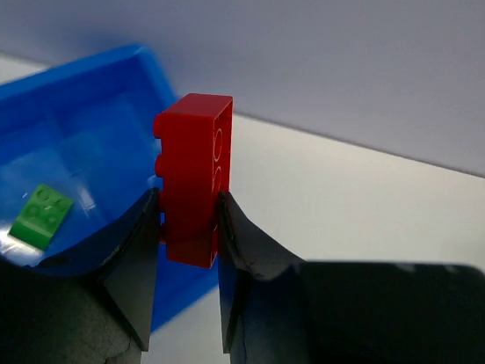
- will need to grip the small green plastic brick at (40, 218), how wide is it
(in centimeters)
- About 3.1 centimeters across.
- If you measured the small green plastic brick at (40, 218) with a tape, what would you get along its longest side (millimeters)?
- My estimate is 46 millimeters.
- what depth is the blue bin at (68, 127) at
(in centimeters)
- The camera is 31.6 centimeters from the blue bin at (68, 127).
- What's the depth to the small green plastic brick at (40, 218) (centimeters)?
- Estimated at 27.5 centimeters.
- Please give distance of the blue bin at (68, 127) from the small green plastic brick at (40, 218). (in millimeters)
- About 87 millimeters, straight-line.
